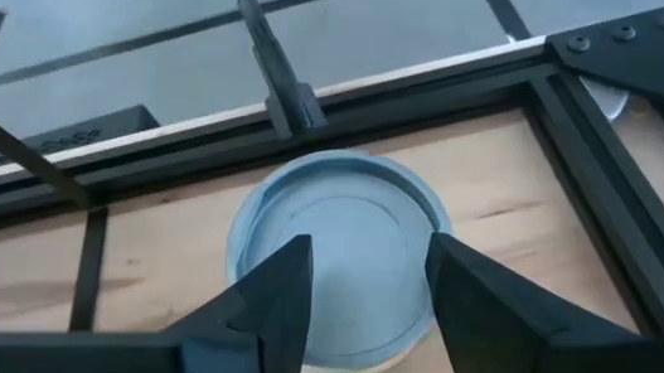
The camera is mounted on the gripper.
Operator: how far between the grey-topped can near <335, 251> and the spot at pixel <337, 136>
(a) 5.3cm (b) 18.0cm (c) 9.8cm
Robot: (c)
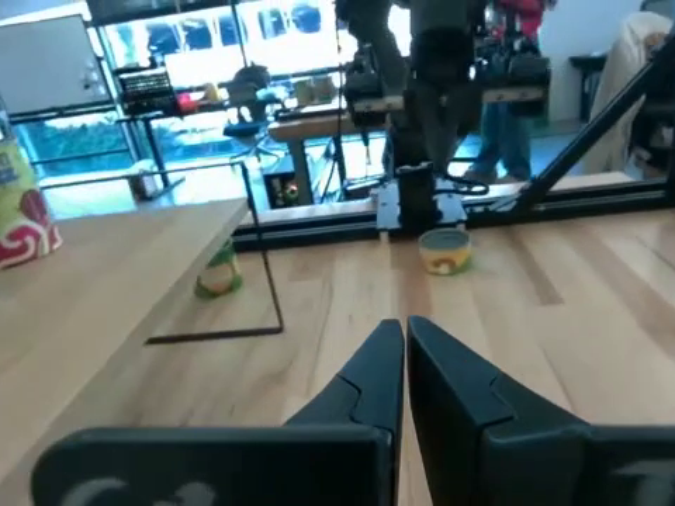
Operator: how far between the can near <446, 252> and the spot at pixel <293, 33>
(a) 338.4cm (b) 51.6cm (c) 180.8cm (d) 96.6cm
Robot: (a)
